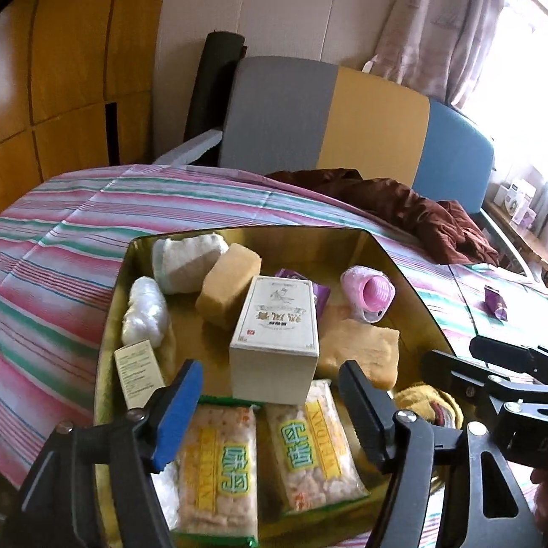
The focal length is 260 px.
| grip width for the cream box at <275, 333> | 51 mm |
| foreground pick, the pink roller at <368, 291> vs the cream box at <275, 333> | the cream box |
